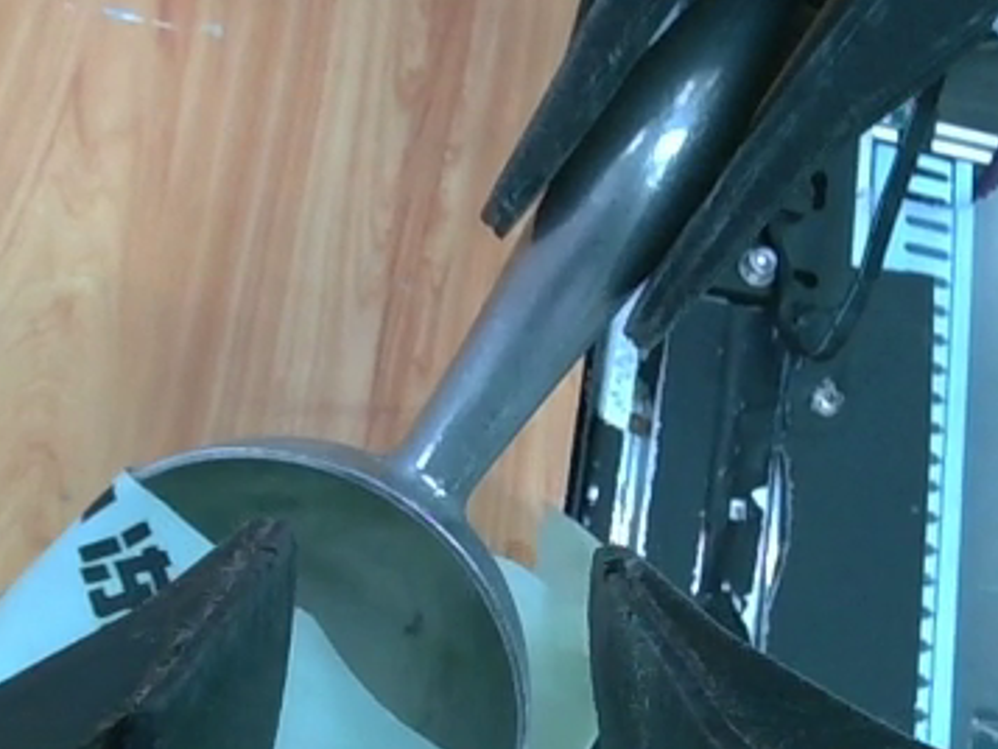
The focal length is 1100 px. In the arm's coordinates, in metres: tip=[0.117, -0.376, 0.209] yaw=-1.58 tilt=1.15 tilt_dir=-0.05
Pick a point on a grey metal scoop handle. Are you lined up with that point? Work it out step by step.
Grey metal scoop handle: pixel (638, 174)
Going straight down, the gripper lands at: (428, 571)
Error right in the image ≈ 0.023 m
Error up in the image ≈ 0.047 m
Image right, in the arm's axes = (cos(yaw), sin(yaw)) = (cos(-1.58), sin(-1.58)) = (-0.009, -1.000)
Image up, in the arm's axes = (-sin(yaw), cos(yaw)) = (1.000, -0.009)
Move = error right × image right + error up × image up = 0.023 × (-0.009, -1.000) + 0.047 × (1.000, -0.009) = (0.047, -0.023) m
Goal = tip + move = (0.117, -0.376) + (0.047, -0.023) = (0.164, -0.399) m
Distance to move = √(0.047² + (-0.023)²) = 0.052 m
Lined up (within 0.02 m)? 0.052 ≥ 0.02, so no
